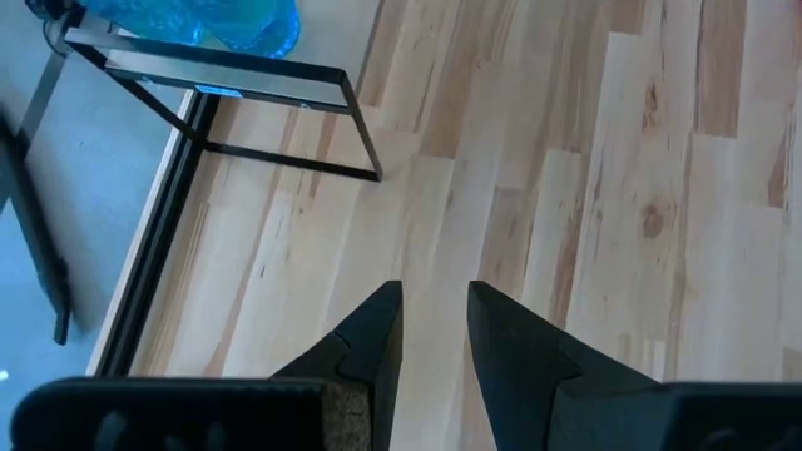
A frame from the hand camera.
1. How far are the fingers' ends from the blue vase located at [255, 25]?
[A] 10.8 centimetres
[B] 23.4 centimetres
[C] 50.6 centimetres
[B] 23.4 centimetres
